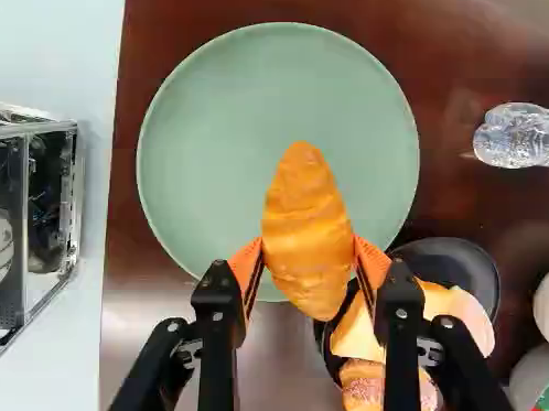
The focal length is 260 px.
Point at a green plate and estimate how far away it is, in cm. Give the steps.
Location: (267, 87)
Edges: (136, 165), (413, 121)
Apparent size = √((413 − 136)² + (165 − 121)²) = 280 px
True size ≈ 24.0 cm
Distance = focal length × true size / apparent size = 260 × 24.0 / 280 = 22.3 cm
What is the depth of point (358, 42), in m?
0.231
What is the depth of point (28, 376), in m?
1.020
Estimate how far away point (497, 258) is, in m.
0.358
